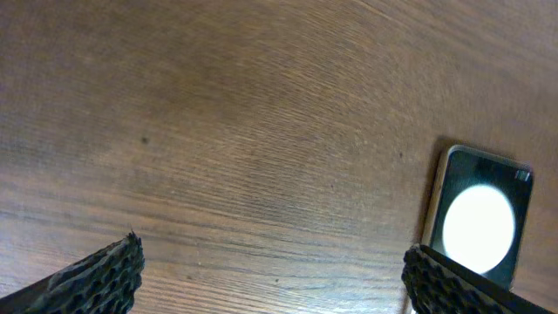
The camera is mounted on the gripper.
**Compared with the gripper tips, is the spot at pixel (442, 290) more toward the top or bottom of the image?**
The spot at pixel (442, 290) is closer to the bottom edge than the gripper tips.

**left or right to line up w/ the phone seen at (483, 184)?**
The phone seen at (483, 184) is positioned to the gripper's right.

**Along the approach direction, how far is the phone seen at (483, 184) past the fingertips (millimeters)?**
For the fingertips to be even with the phone seen at (483, 184), the arm must advance 83 millimeters.

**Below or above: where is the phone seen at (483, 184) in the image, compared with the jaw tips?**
The phone seen at (483, 184) appears above the jaw tips in the image.

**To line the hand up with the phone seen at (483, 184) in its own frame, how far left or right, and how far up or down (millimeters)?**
Aligning the claw with the phone seen at (483, 184) in the end effector's frame takes 131 millimeters right and 22 millimeters down.

